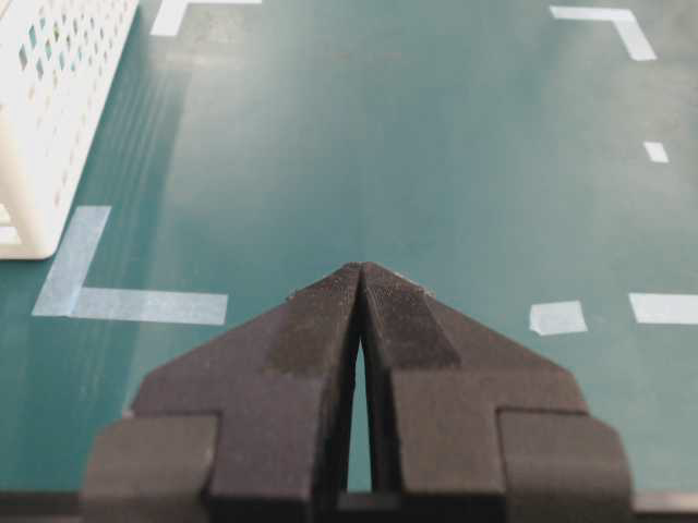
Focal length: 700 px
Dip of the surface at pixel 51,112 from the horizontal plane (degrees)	88°
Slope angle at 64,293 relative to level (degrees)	1°
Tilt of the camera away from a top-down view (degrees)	42°
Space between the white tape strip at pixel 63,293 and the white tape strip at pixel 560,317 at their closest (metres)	0.142 meters
